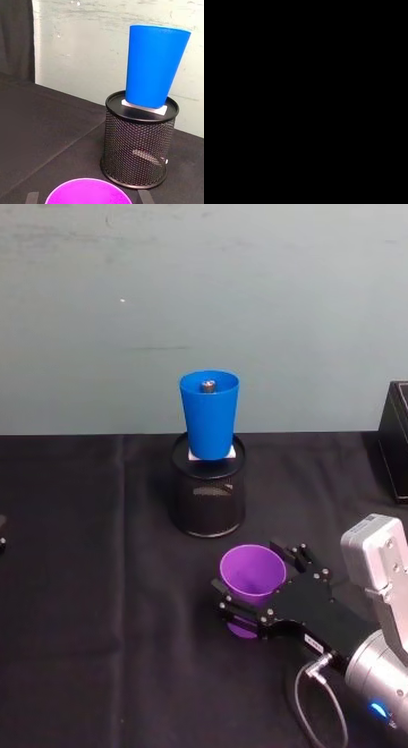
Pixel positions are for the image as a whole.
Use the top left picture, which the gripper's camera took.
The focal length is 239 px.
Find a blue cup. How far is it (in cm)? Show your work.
Location: (154, 66)
Edge pixels: (138, 109), (161, 26)
Apparent size = sqrt((161 - 138)^2 + (109 - 26)^2) = 86 px
Real size: about 8.7 cm
Distance = focal length * real size / apparent size = 239 * 8.7 / 86 = 24.2 cm
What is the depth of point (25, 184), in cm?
29.4
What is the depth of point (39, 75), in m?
1.019
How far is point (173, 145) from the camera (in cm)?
38.0
